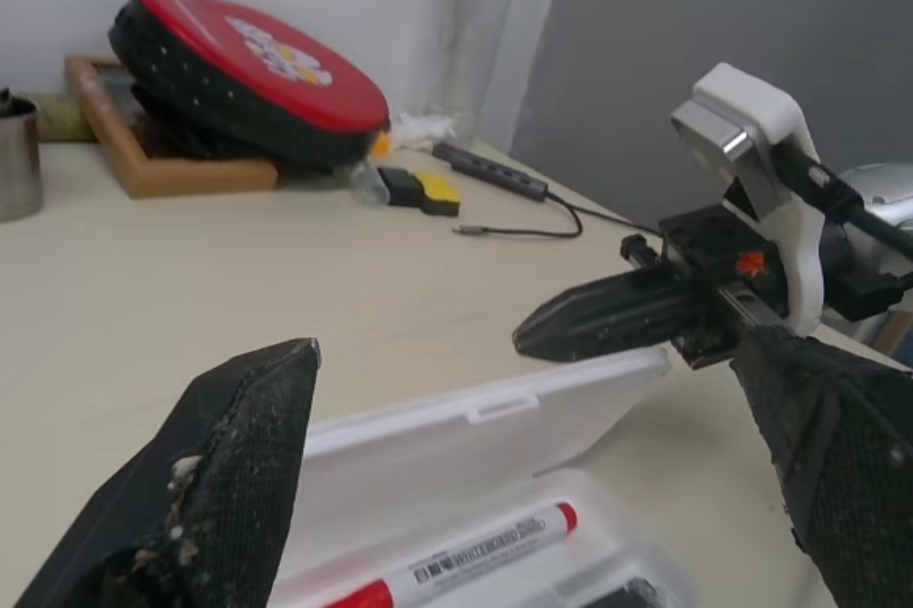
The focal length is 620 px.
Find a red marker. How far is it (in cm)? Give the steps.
Pixel: (425, 580)
Edges: (430, 557), (445, 592)
Size in pixels = √((445 - 430)² + (592 - 557)²) = 38 px
Physical size ≈ 1.5 cm
Depth = focal length · physical size / size in pixels = 620 · 1.5 / 38 = 24.5 cm
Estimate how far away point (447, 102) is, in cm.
80.0
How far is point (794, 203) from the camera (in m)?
0.218
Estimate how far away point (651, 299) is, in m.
0.244
